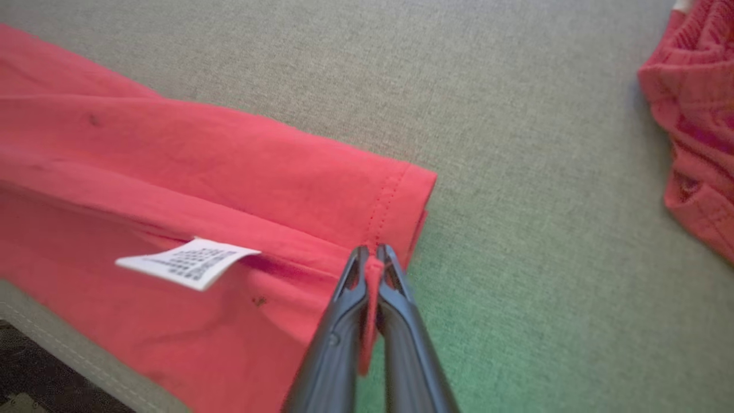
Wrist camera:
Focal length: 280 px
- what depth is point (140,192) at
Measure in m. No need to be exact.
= 0.14
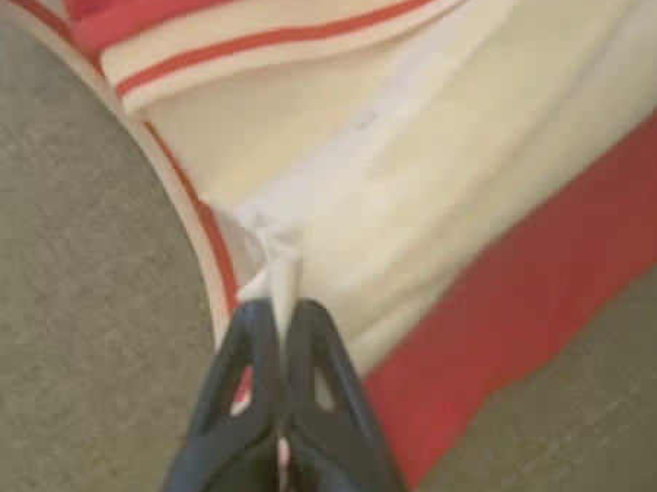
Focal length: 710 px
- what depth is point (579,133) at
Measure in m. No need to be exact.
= 0.12
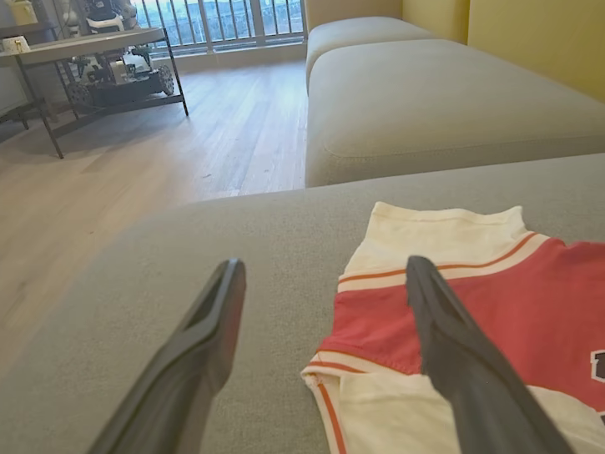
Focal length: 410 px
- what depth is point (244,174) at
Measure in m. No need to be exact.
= 1.55
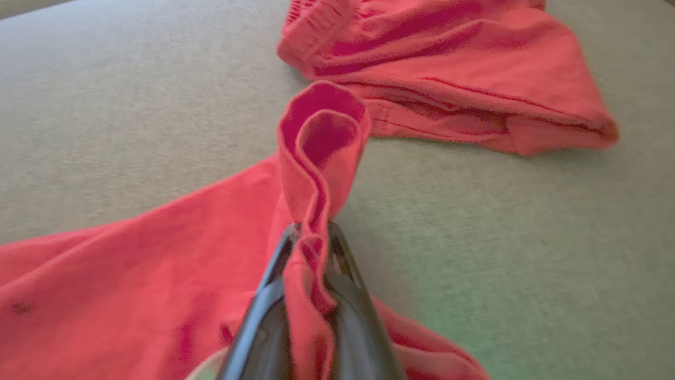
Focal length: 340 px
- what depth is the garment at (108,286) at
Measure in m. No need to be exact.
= 0.12
